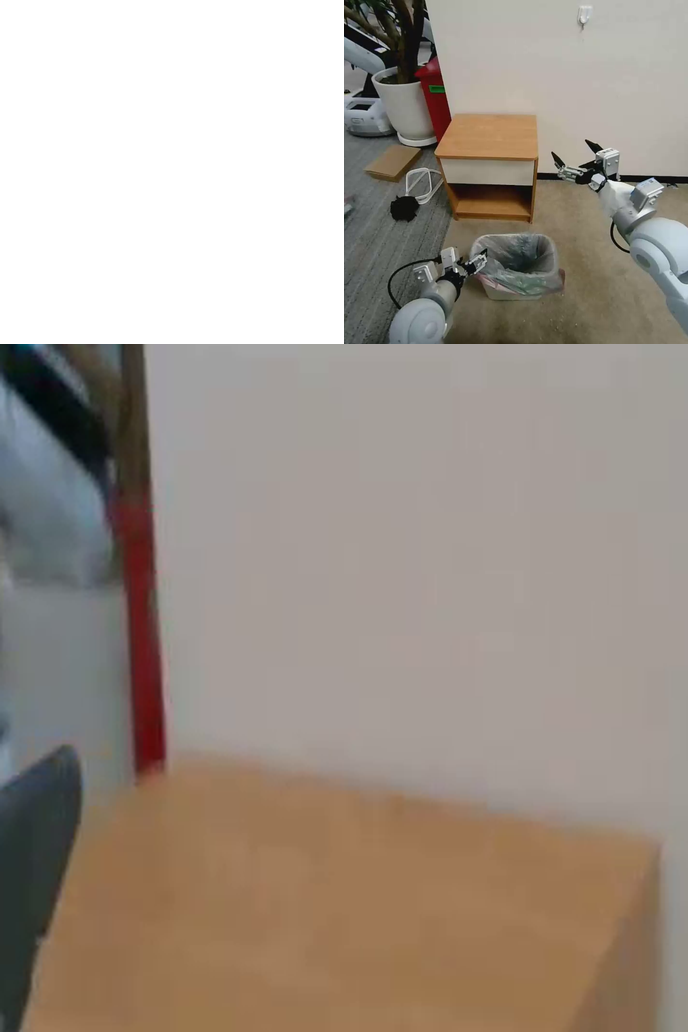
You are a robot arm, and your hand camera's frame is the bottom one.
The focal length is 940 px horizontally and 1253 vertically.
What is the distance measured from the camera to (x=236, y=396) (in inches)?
28.72

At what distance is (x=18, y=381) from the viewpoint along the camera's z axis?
197.6 centimetres

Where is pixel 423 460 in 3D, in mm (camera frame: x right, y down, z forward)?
(57, -121, 660)

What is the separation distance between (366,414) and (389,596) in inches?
3.94

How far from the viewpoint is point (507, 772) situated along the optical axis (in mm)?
670

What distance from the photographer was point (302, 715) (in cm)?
75.0

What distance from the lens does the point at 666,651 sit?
0.601 metres

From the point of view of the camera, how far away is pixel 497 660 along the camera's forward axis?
0.659m

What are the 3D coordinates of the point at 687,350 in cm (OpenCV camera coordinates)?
(21.0, -15.5, 56.2)

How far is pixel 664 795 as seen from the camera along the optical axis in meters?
0.619

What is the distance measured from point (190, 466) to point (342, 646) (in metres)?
0.170

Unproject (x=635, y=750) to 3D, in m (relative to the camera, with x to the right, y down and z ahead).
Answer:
(0.196, 0.031, 0.623)

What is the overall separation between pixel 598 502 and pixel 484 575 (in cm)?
8.9

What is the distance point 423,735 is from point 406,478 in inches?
5.61

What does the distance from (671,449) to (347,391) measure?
0.233 metres

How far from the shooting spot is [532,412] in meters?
0.616

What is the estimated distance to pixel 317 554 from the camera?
0.718 meters
